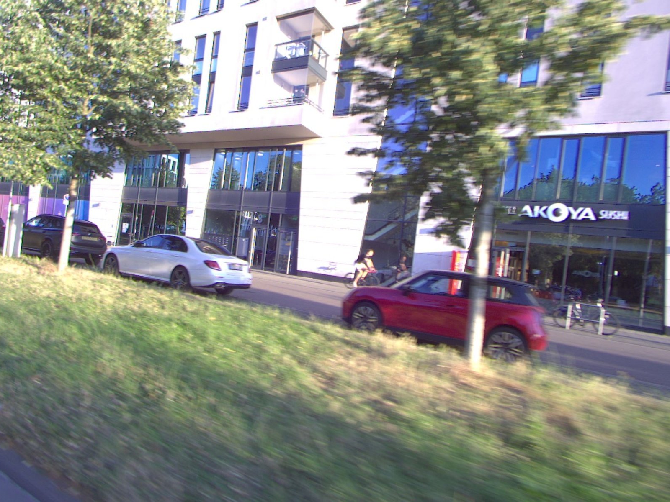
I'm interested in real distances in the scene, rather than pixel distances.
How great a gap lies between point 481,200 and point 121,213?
99.9 ft

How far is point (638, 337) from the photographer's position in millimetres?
13659

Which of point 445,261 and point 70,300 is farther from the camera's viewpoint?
point 445,261

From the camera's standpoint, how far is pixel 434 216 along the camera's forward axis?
572cm

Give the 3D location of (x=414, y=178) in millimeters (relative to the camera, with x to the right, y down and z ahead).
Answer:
(1147, -1020, 6130)

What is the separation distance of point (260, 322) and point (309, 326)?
86 centimetres

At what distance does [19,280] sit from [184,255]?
356 cm

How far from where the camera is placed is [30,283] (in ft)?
27.2

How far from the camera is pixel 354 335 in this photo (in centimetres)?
723

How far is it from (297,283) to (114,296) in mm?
10592

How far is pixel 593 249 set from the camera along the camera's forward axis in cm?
1649

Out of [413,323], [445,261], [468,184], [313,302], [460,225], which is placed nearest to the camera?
[468,184]

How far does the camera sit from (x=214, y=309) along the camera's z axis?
7.66 metres

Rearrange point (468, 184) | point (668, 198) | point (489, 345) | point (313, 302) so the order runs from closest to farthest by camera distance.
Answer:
point (468, 184) → point (489, 345) → point (313, 302) → point (668, 198)

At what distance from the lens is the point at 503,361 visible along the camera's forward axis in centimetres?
692

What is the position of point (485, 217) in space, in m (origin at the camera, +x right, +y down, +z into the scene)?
(1.91, -0.41, 5.40)

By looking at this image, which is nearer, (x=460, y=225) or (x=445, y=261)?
(x=460, y=225)

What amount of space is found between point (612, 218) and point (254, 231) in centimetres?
2045

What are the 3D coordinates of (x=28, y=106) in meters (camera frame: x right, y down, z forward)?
(-7.11, -3.23, 9.27)

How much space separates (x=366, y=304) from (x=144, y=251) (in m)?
6.65

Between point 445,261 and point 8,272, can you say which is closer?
point 8,272

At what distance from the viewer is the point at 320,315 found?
10.3 metres

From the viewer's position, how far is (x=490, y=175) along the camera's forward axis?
5.41 m
